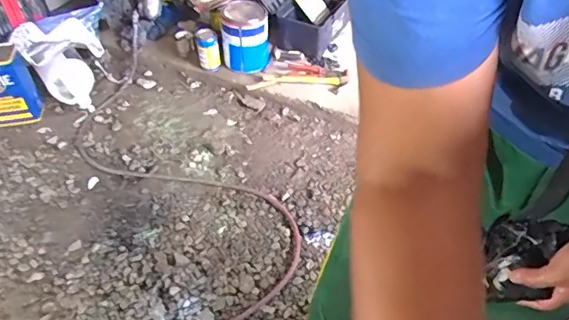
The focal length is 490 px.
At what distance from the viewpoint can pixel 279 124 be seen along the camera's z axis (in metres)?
1.724

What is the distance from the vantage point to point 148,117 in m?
1.776

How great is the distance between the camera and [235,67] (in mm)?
1831

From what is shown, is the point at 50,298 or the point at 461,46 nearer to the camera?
the point at 461,46

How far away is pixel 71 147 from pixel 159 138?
0.293 meters

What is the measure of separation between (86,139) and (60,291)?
1.905ft

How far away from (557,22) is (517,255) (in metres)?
0.400

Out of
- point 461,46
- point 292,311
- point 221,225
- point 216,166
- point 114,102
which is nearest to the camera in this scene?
point 461,46

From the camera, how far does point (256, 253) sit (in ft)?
4.484

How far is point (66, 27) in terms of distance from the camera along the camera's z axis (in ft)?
6.139

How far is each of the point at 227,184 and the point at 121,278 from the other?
0.405 m

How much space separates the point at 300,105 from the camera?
173.5 cm

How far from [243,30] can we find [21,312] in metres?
1.043

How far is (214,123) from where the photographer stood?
1.733 metres

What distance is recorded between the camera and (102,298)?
4.229 ft

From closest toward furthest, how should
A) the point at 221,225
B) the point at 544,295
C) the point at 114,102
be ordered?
the point at 544,295, the point at 221,225, the point at 114,102

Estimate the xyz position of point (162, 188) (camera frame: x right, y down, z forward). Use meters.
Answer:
(-0.368, 0.085, 1.533)

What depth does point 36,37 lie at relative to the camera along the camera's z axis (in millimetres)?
1891

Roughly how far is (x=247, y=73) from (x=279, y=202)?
1.864 feet

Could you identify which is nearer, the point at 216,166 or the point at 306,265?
the point at 306,265

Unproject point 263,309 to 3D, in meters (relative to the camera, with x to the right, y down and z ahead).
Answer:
(-0.049, 0.372, 1.244)

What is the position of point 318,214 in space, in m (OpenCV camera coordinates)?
(0.103, 0.162, 1.454)

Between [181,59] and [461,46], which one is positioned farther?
[181,59]
